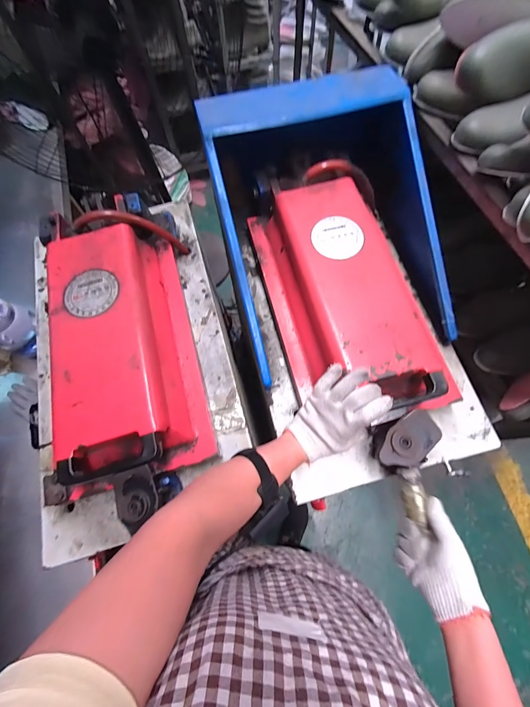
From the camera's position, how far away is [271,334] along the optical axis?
0.64m

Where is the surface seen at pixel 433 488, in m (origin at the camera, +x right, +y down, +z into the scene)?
(0.758, 0.607, 1.363)

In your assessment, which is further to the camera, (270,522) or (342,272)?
(342,272)

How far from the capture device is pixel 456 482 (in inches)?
52.89

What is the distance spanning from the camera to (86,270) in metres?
0.56

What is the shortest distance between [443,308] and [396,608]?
3.990 feet

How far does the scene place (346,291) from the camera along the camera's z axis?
53.2 centimetres

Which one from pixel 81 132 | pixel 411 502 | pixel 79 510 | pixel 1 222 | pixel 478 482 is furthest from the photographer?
pixel 478 482

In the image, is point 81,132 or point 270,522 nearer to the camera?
point 270,522

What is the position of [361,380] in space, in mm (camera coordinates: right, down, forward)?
(146, 40, 454)

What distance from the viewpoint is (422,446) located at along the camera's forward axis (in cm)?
49.3

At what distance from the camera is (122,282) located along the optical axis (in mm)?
541

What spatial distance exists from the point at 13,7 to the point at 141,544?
4.736 ft

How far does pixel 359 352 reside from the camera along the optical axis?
487 millimetres

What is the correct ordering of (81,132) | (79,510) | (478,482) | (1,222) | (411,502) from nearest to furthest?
(411,502), (79,510), (1,222), (81,132), (478,482)

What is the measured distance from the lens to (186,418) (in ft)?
1.75

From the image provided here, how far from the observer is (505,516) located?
127.8 centimetres

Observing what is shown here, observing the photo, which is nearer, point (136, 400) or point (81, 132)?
point (136, 400)

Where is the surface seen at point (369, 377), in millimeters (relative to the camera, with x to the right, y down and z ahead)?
(161, 38, 468)

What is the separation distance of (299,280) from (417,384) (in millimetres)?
281

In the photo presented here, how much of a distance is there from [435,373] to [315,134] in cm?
58.7

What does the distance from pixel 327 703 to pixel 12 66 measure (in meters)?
2.01

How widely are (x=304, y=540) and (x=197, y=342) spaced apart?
1.06m
